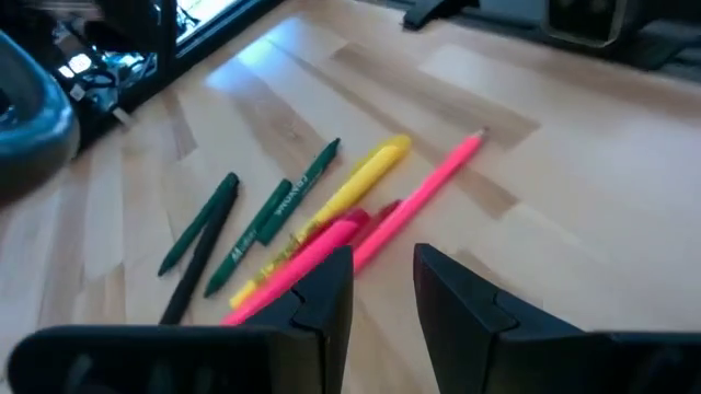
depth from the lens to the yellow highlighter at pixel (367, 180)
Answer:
205 mm
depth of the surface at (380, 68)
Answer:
286 mm
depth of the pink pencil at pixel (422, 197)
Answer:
184 mm
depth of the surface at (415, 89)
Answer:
249 mm
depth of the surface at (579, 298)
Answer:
131 mm
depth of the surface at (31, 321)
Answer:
274 mm
